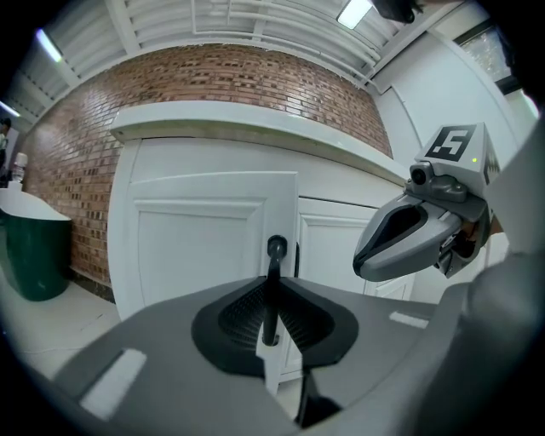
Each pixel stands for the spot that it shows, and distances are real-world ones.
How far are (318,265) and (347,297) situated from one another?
0.186 metres

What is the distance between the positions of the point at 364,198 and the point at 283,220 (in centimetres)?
26.1

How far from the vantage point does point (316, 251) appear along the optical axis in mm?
237

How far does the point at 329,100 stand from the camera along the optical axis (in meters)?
0.892

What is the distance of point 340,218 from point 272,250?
0.196 m

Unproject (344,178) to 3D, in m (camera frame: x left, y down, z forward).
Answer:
(-0.161, -0.085, 0.264)

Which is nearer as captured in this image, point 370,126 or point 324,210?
point 324,210

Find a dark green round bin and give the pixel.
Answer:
[33,255]

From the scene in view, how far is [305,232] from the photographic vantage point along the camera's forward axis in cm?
23.3

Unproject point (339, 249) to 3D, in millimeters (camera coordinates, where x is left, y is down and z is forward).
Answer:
(-140, 72, 250)

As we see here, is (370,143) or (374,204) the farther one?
(370,143)

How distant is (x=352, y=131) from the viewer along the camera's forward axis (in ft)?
3.037

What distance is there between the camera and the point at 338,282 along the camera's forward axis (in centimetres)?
24.7

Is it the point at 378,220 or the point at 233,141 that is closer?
the point at 378,220

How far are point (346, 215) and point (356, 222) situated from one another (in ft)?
0.120

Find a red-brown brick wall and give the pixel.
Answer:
[214,84]

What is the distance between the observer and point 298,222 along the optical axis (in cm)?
23.1

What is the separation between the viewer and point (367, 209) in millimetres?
276

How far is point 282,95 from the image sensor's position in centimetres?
76.5
